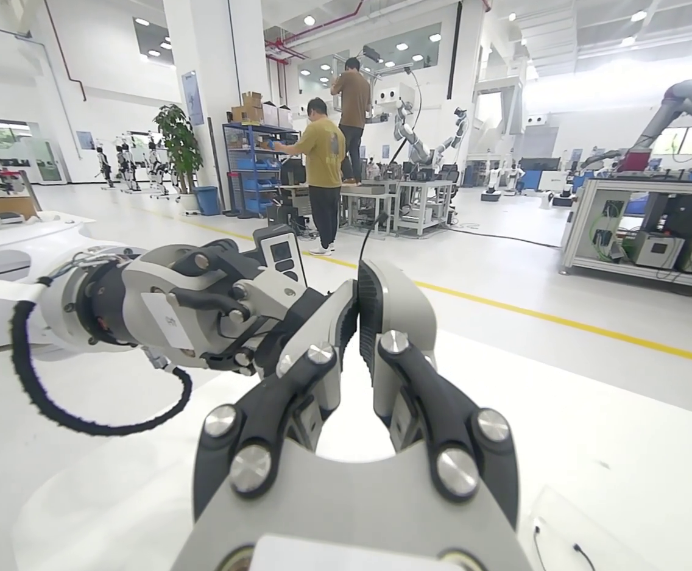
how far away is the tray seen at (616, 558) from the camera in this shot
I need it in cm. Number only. 24.7
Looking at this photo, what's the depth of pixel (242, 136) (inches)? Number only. 175.4
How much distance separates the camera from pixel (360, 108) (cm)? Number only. 339.1
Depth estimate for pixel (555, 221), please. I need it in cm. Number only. 457.9
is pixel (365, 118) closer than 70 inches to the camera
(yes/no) No.
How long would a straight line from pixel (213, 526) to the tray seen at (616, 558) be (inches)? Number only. 15.6
